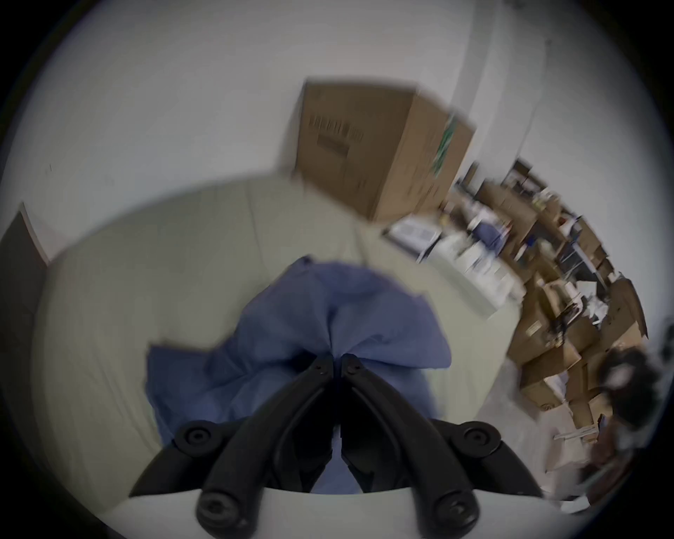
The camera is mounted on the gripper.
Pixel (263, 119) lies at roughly sixty-nine centimetres from the camera.
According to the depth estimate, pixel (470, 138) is sixty-two centimetres from the camera.
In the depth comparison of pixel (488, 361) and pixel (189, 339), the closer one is pixel (189, 339).
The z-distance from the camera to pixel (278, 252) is forty-six centimetres.
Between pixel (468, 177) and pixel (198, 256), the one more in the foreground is pixel (198, 256).
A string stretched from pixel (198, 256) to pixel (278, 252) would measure nineteen centimetres.
